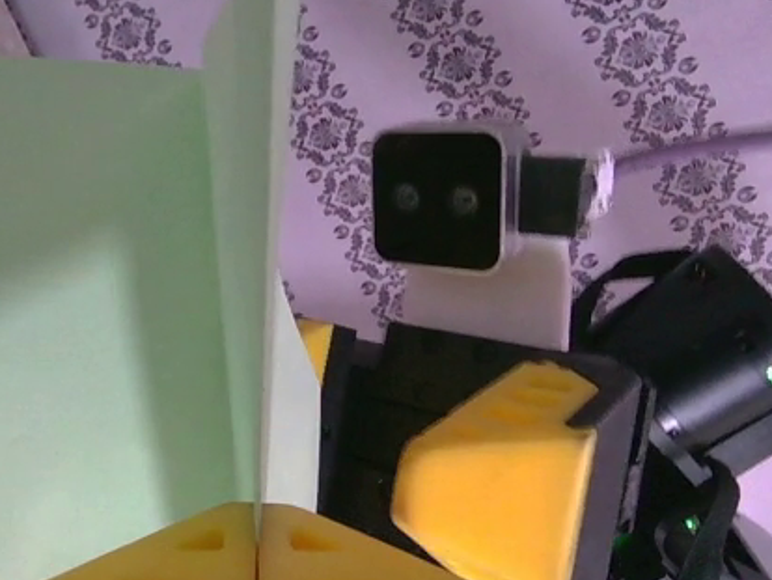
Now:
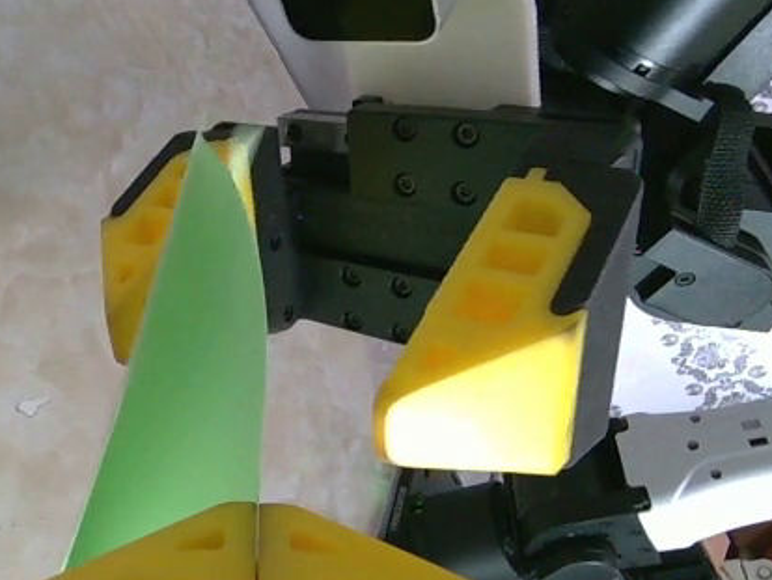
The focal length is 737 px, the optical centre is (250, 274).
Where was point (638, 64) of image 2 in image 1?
moved
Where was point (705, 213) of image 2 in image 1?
moved
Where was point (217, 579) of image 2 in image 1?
on the gripper
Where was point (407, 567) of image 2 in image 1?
on the gripper
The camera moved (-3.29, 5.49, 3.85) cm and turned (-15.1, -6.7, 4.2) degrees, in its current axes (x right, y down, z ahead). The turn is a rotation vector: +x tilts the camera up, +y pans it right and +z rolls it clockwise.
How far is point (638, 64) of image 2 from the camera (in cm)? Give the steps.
Same point in image 1: it moved, so can't triangulate
Depth by eye ≈ 20.8 cm
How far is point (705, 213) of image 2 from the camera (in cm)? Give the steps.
Same point in image 1: it moved, so can't triangulate
Depth by eye ≈ 22.7 cm
